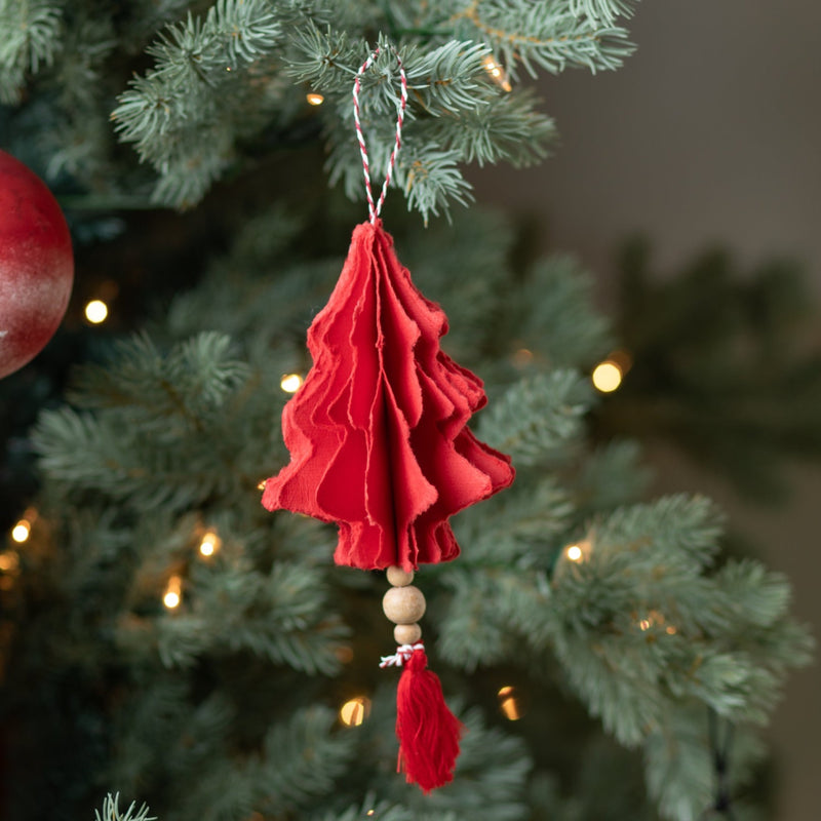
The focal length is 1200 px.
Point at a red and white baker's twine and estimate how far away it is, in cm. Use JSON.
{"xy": [361, 138], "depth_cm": 40.9}
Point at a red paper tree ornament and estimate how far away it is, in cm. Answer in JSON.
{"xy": [391, 455], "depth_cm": 40.9}
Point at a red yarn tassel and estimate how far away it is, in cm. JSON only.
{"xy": [425, 727], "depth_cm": 41.3}
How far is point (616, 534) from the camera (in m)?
0.517
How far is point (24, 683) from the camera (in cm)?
54.3
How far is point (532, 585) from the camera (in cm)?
51.8
